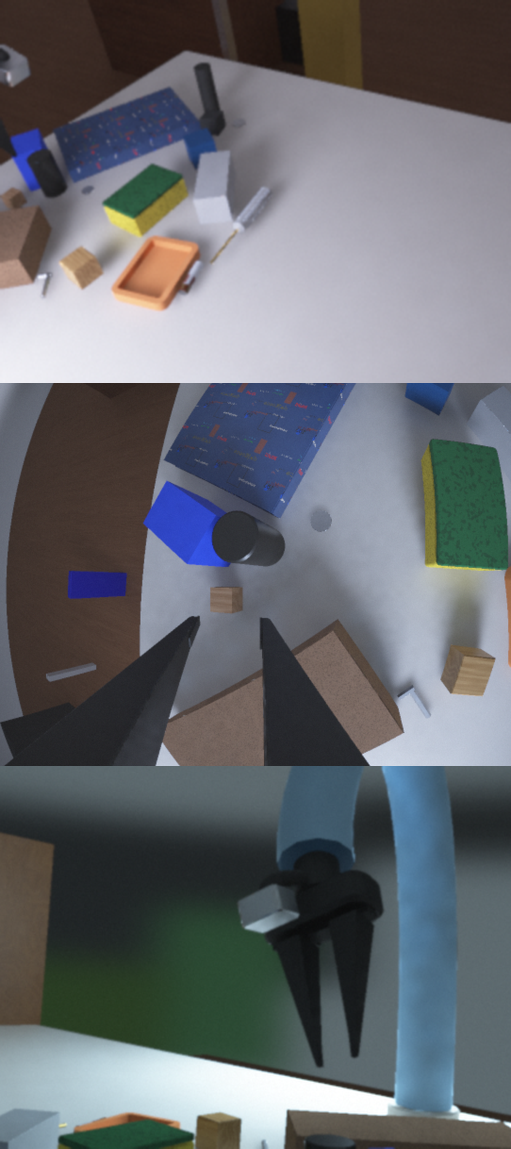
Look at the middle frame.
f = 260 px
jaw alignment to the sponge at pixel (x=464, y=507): right: 15.4 cm; up: 5.6 cm
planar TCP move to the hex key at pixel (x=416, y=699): right: 14.4 cm; down: 9.8 cm
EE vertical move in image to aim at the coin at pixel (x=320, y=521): up
